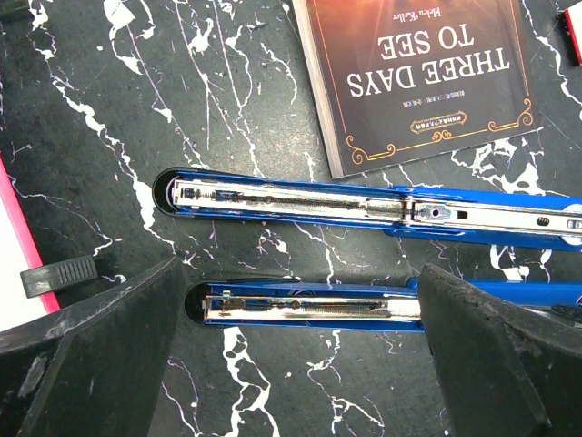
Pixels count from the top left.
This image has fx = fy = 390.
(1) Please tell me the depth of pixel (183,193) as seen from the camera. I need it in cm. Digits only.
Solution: 21.1
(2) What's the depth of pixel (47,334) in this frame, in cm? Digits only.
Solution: 8.0
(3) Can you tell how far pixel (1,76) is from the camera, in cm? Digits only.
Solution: 22.3
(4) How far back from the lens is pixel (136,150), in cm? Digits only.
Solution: 23.3
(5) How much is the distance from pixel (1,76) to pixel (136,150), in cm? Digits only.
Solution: 8.2
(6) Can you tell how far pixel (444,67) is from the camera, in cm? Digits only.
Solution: 24.0
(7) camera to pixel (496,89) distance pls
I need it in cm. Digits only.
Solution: 24.6
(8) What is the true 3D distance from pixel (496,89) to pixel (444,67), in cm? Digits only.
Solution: 3.8
